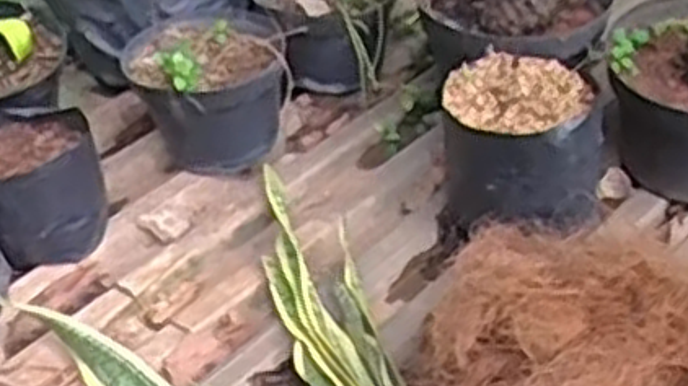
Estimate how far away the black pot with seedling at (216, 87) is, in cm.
118.1
